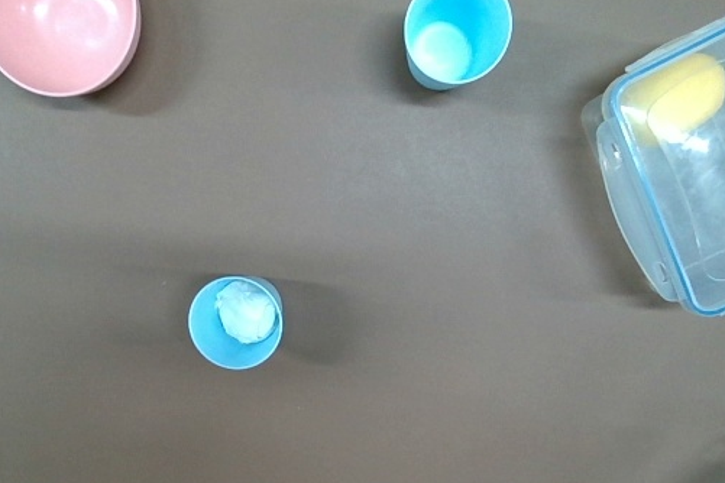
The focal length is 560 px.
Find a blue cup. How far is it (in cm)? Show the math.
Location: (220, 349)
Endpoints: (188, 323), (282, 323)
Size in the image = 282 - 188 = 94 px
Real size ≈ 8.0 cm
Depth = focal length * real size / size in the image = 560 * 8.0 / 94 = 47.7 cm
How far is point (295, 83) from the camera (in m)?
0.49
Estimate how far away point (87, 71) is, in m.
0.48
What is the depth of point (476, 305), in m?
0.52
